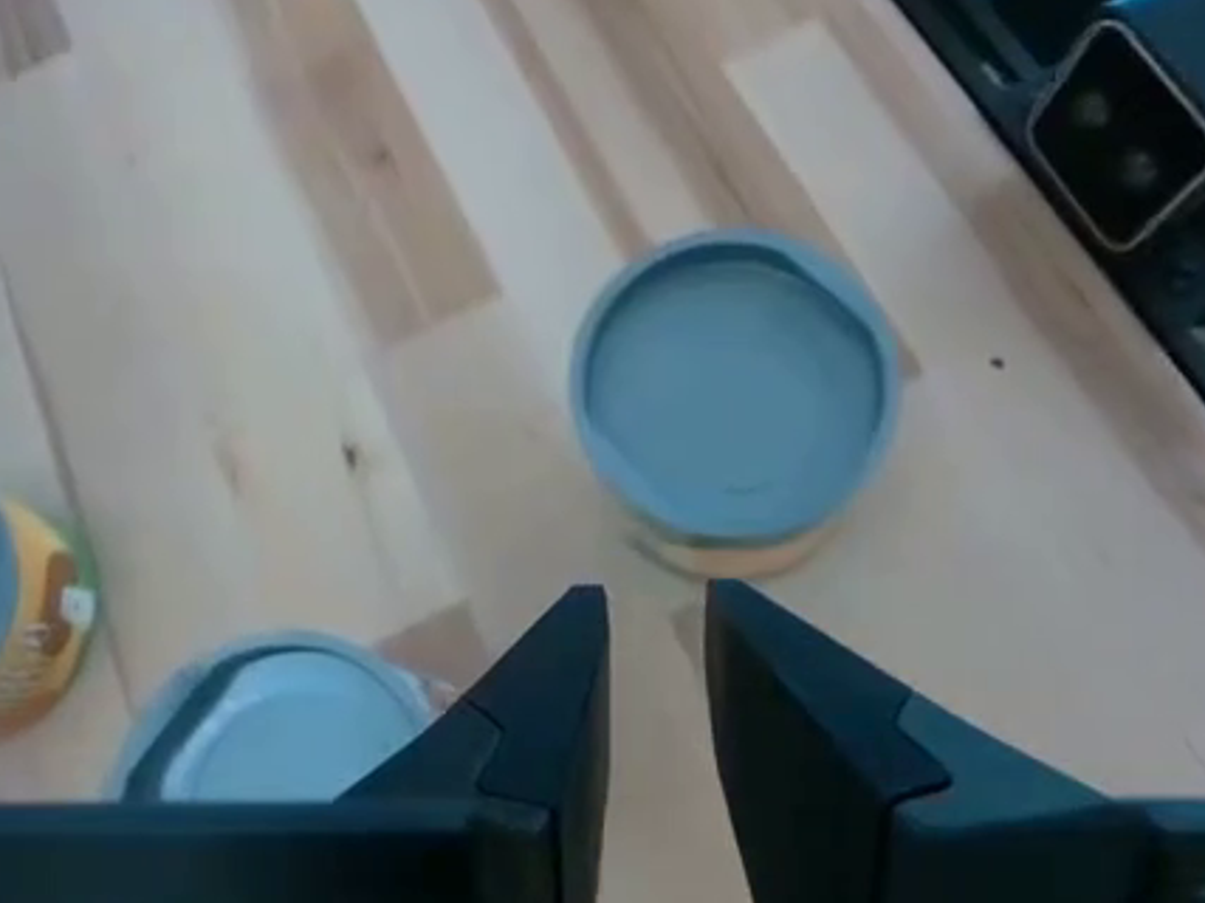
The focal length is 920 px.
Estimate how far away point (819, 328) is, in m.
0.186
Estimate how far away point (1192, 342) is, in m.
0.225
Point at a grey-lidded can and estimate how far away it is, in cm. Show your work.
Pixel: (737, 396)
Edges: (609, 487), (873, 299)
Size in the image = √((873 − 609)² + (487 − 299)²) = 324 px
Real size ≈ 6.4 cm
Distance from the camera = focal length × real size / size in the image = 920 × 6.4 / 324 = 18.2 cm
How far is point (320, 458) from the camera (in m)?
0.246
